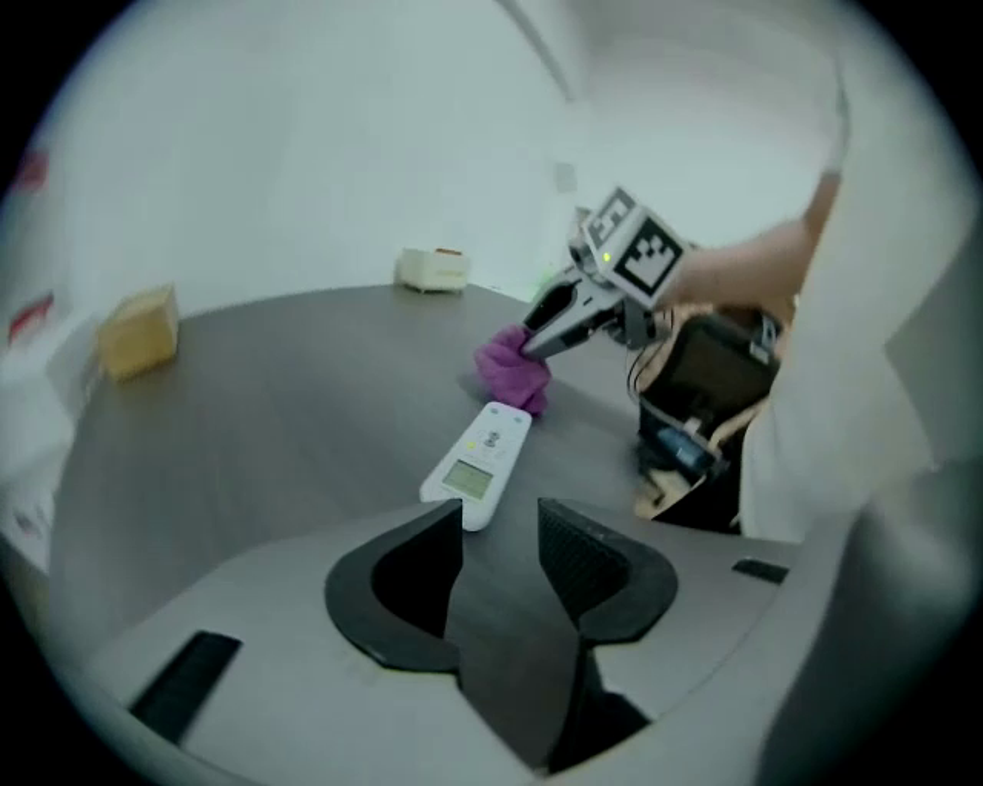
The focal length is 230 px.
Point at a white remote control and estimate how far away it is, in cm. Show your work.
Position in the image: (481, 462)
Edges: (455, 443), (508, 480)
Size in pixels = √((508 - 455)² + (480 - 443)²) = 65 px
Physical size ≈ 5.1 cm
Depth = focal length × physical size / size in pixels = 230 × 5.1 / 65 = 18.0 cm
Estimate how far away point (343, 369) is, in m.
0.255
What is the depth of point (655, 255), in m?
0.150
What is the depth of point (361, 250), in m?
0.566
